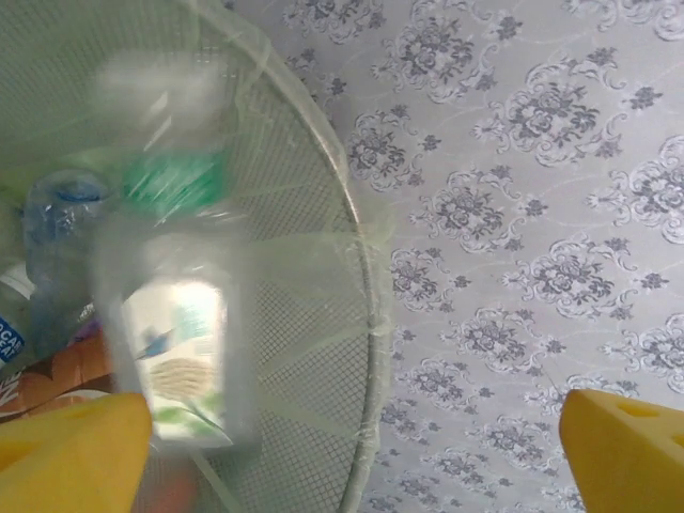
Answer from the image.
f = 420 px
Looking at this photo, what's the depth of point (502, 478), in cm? 42.3
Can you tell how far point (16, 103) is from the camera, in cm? 18.2
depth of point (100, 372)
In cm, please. 26.3
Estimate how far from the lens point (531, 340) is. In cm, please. 33.7
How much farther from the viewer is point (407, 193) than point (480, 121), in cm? 5.3
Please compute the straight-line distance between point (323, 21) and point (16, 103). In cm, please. 21.0
